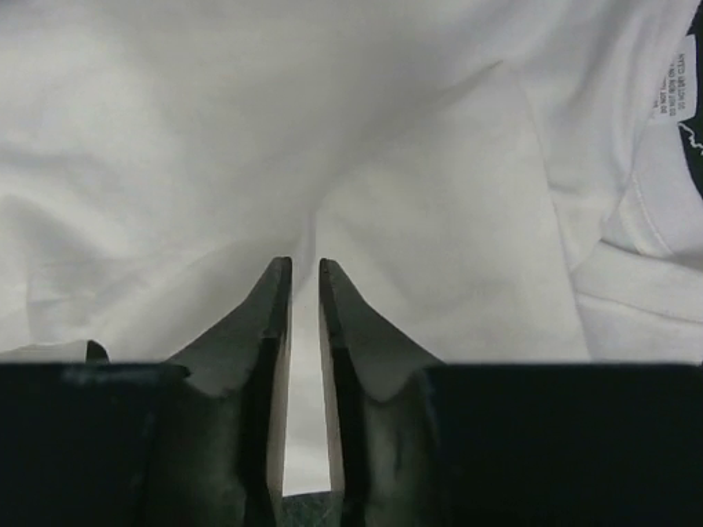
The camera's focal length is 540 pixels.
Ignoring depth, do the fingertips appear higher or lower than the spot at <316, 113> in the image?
Lower.
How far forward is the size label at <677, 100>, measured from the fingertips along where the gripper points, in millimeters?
Around 71 millimeters.
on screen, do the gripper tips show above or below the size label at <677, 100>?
Below.
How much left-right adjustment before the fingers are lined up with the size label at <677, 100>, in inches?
Right: 5.3 inches.
